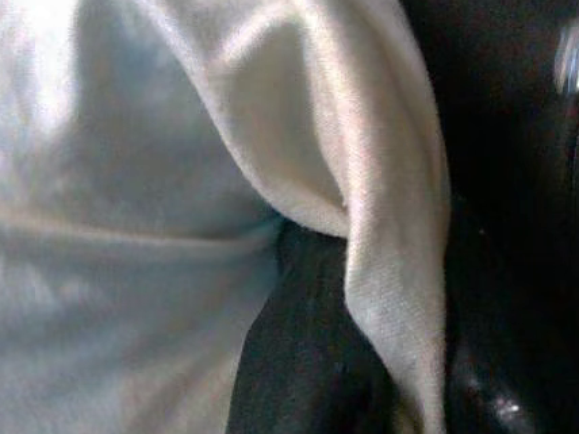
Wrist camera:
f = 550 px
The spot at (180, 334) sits 8.4 centimeters from the camera.
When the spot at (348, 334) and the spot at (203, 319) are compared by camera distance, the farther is the spot at (203, 319).
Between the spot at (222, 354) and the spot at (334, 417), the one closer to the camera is the spot at (334, 417).
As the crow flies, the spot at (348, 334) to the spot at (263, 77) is 3.3 centimeters.
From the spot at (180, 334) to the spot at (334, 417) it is 3.3 centimeters.
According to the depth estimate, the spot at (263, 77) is 6.9 centimeters from the camera.
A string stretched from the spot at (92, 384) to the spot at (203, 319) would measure 1.7 centimeters.
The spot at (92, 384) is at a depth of 8.1 centimeters.
